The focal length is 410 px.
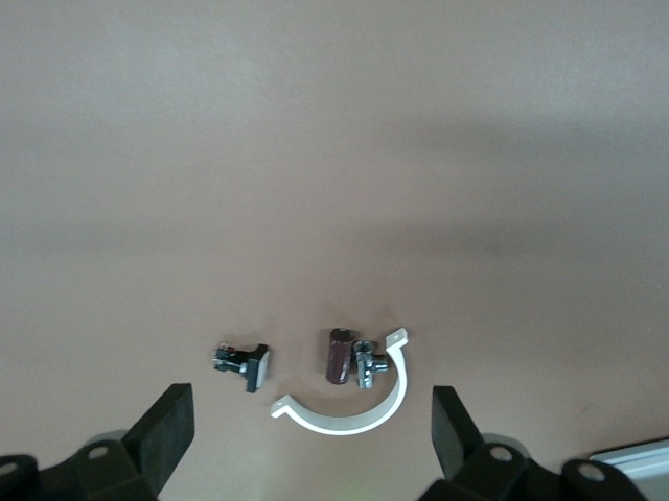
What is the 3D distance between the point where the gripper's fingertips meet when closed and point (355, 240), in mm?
293

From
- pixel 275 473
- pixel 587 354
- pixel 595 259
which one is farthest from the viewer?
pixel 275 473

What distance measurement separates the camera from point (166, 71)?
0.389 m

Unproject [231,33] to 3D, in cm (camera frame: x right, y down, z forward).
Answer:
(-9.9, -20.7, 37.6)

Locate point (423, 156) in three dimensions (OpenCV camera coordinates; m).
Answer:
(0.087, -0.101, 0.412)

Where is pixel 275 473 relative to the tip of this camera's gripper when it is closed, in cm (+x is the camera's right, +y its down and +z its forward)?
(-7.8, 24.7, 40.5)

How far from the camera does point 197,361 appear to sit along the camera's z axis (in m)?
0.506

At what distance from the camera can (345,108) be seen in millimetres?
397

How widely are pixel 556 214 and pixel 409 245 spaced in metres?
0.159

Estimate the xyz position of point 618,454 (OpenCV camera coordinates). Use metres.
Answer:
(0.371, 0.264, 0.531)

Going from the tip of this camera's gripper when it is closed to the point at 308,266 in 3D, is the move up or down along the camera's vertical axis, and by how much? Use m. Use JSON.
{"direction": "up", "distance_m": 0.049}

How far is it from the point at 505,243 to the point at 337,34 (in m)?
0.275

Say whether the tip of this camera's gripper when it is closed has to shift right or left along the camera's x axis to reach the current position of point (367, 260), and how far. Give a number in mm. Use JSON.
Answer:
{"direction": "right", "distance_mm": 43}

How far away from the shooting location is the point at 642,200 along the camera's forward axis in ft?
1.386

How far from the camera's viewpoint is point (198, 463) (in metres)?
0.566

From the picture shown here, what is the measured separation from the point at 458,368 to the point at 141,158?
17.18 inches

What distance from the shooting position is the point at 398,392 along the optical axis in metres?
0.492

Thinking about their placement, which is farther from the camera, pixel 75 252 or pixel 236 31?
pixel 75 252

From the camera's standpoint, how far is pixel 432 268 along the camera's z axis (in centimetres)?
45.5

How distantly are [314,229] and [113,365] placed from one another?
1.043ft

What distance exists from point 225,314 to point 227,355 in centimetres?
5.1

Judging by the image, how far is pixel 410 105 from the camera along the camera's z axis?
15.55 inches

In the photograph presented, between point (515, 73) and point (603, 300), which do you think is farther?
point (603, 300)

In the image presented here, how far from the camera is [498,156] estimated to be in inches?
16.14

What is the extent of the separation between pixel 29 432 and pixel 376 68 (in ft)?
2.121

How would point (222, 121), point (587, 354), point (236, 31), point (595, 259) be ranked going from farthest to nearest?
point (587, 354)
point (595, 259)
point (222, 121)
point (236, 31)
